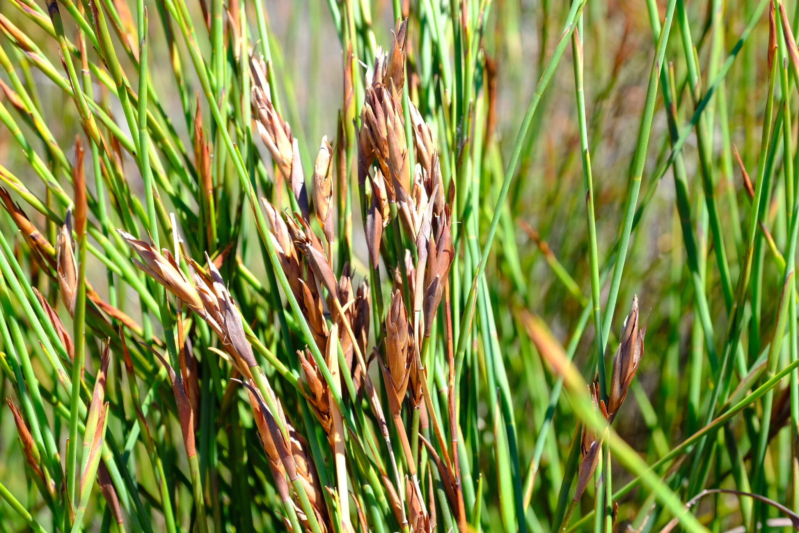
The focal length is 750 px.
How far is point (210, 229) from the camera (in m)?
0.187
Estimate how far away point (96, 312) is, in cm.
18.4
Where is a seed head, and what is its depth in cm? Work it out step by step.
Position in the image: (626, 359)
Edge pixels: (612, 418), (638, 297)
Apparent size = √((638 − 612)² + (418 − 297)²) = 124 px
True size ≈ 2.3 cm
Depth = focal length × true size ÷ apparent size = 750 × 2.3 ÷ 124 = 13.9 cm
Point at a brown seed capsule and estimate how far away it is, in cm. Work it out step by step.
Position in the image: (437, 265)
Edge pixels: (426, 336), (446, 207)
Apparent size = √((446 − 426)² + (336 − 207)²) = 131 px
True size ≈ 2.6 cm
Depth = focal length × true size ÷ apparent size = 750 × 2.6 ÷ 131 = 14.9 cm
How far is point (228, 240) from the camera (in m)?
0.195
